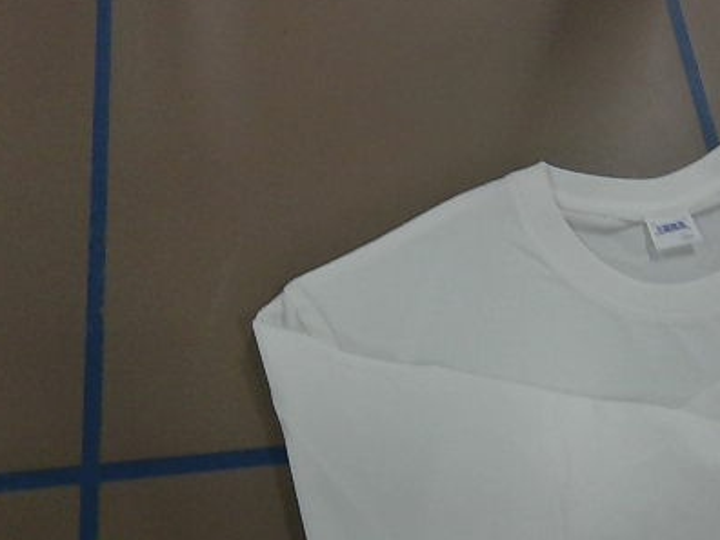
viewer distance to the surface at (626, 300): 49.6 centimetres.
closer to camera (the surface at (153, 537) vs the surface at (142, 262)): The surface at (153, 537).
the surface at (166, 470) distance from viewpoint: 46.8 centimetres.
the surface at (684, 199) z distance from camera: 53.2 centimetres.
sensor-to-surface at (326, 264) distance: 51.6 centimetres.
estimated 3D distance, the surface at (326, 264) to the surface at (626, 300): 18.2 centimetres.
